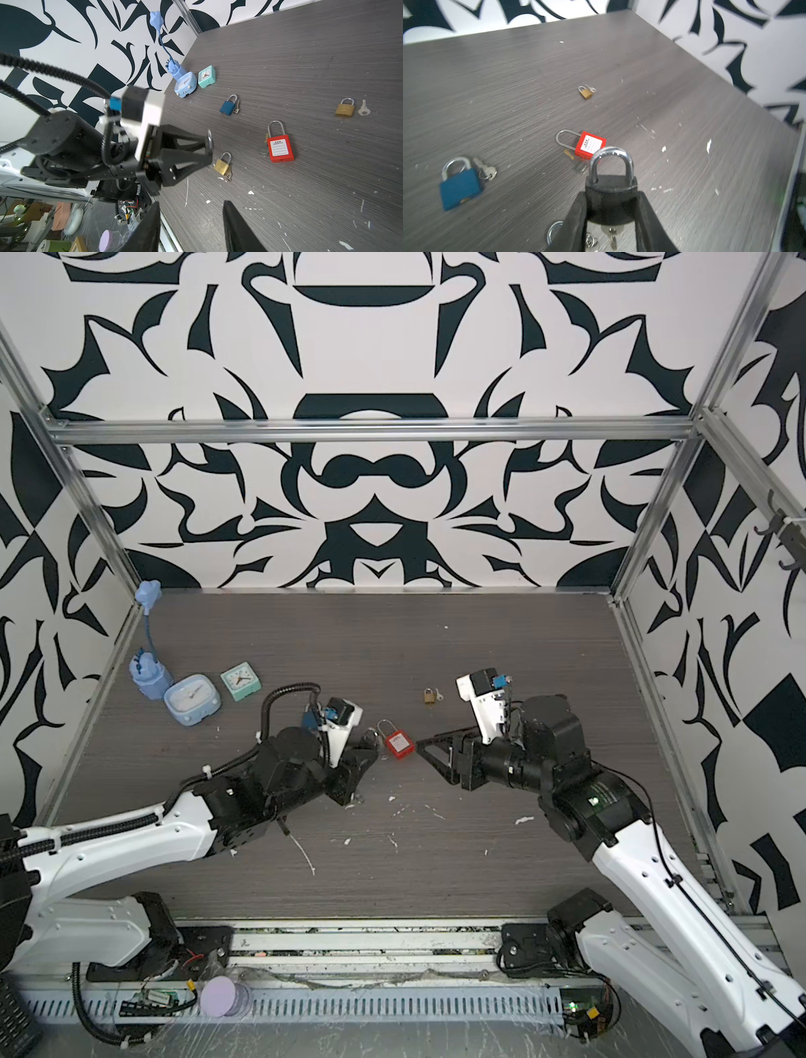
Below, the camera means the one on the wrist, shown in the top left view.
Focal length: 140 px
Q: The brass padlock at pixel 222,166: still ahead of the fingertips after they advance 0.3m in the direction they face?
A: No
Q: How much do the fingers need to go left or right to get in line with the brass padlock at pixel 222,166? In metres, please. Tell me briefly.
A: 0.077m to the right, roughly.
